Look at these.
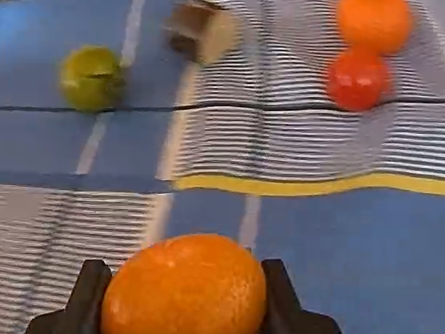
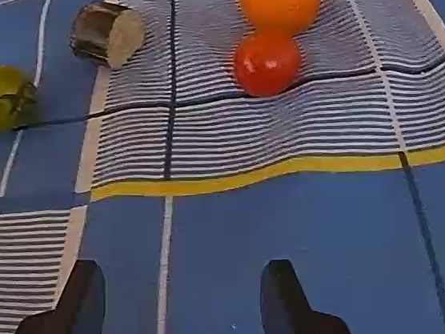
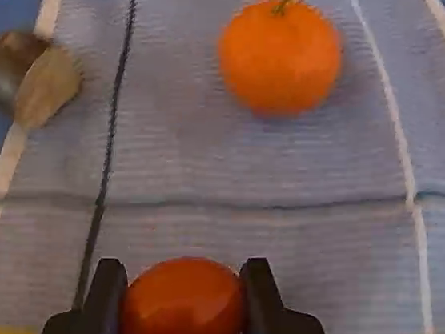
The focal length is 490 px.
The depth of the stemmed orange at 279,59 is 5.6 inches.
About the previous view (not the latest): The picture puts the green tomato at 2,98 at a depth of 8.6 inches.
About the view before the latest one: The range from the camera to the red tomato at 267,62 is 7.9 inches.
